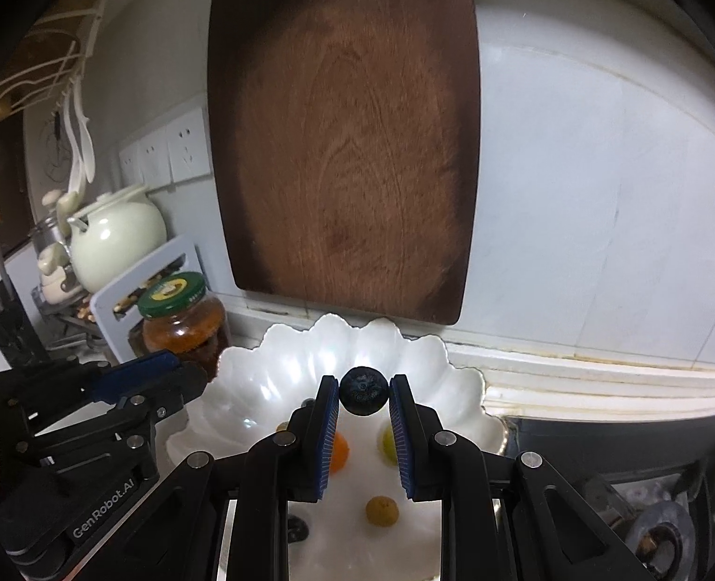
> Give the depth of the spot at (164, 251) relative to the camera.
12.1 inches
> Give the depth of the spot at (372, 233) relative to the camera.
9.9 inches
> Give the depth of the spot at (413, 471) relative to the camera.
2.6 inches
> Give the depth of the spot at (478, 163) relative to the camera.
7.5 inches
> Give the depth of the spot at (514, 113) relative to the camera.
7.2 inches
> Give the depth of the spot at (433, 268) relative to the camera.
9.6 inches
